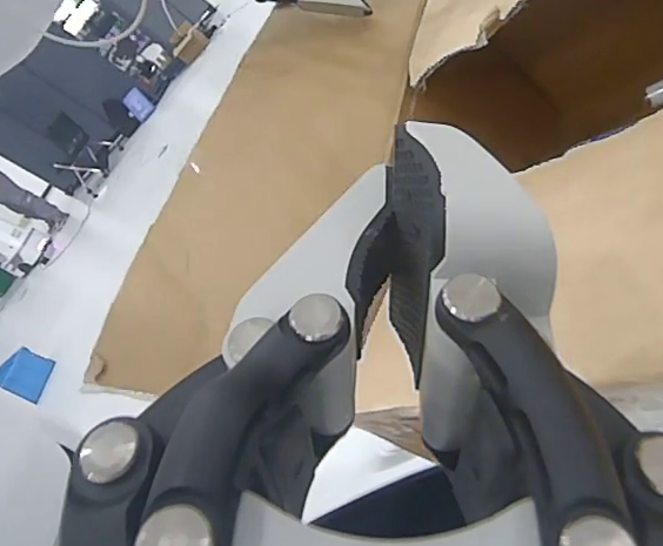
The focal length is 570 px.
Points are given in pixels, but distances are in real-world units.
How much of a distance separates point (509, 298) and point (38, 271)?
5186 mm

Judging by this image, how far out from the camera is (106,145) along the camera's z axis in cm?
500.4

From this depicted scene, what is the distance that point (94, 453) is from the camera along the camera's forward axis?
3.01 inches

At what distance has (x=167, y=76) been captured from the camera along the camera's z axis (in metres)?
4.93

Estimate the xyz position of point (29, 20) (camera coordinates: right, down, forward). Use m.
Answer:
(-0.220, -0.179, 0.400)

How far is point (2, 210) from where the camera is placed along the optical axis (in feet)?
15.29

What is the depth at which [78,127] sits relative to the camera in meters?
4.88

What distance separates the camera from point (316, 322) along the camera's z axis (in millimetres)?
86

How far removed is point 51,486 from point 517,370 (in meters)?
0.49

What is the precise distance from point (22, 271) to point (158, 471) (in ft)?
17.53

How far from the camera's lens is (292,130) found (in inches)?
12.22

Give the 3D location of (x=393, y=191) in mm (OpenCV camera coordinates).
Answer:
(11, -16, 118)

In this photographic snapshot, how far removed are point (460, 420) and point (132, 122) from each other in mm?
5395

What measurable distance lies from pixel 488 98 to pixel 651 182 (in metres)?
0.19

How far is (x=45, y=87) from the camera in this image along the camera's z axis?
468.4 cm

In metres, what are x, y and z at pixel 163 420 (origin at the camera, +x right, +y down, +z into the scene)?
(-0.023, 0.020, 0.083)

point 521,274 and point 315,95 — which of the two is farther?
point 315,95

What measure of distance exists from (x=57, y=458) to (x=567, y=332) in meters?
0.46

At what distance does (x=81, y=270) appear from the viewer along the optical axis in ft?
12.76
